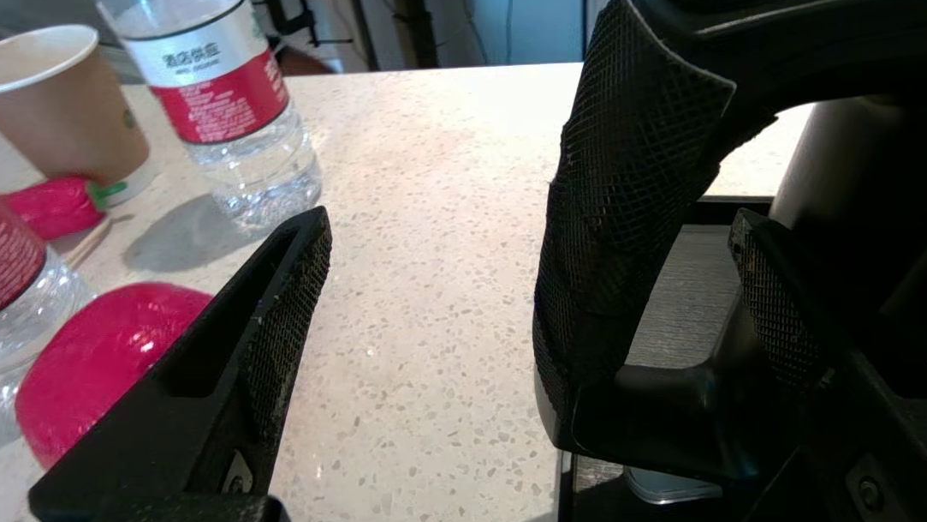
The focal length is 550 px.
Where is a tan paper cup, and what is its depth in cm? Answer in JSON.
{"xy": [49, 100], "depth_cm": 30.7}
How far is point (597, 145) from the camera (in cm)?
8.6
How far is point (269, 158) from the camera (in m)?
0.31
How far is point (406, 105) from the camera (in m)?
0.42
